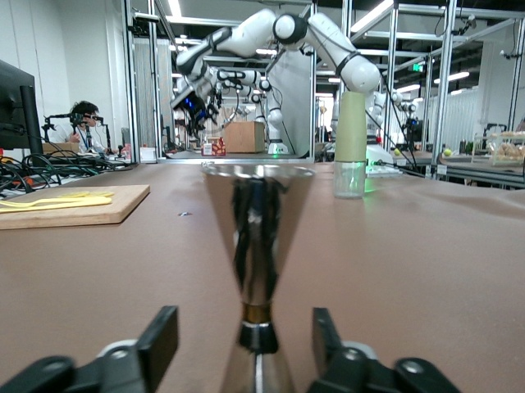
how far the jigger at (257, 200) from gripper fingers
Reply in plain English.
Answer:
Measured at the fingertips, my distance to the jigger at (257, 200) is 2.8 inches.
